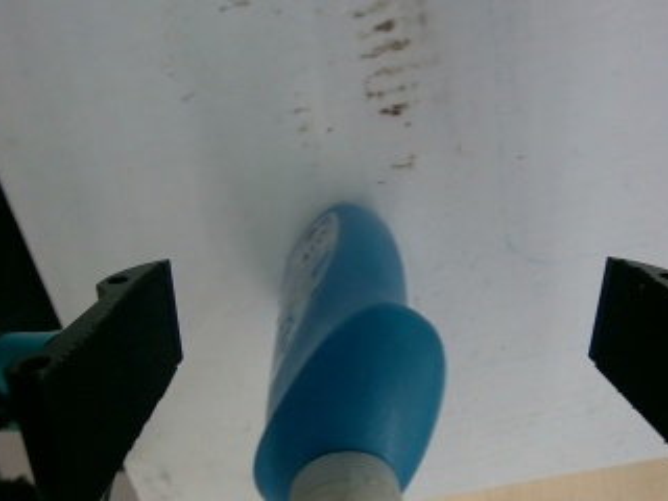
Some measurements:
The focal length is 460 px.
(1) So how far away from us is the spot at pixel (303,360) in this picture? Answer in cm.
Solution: 14.8 cm
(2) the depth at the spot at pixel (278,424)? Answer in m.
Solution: 0.140 m
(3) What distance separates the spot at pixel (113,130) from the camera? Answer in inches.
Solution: 10.4 in
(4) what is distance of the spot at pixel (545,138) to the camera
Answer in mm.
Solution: 278 mm
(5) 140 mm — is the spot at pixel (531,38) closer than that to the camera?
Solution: no
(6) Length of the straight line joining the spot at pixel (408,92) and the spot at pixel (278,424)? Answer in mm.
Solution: 201 mm
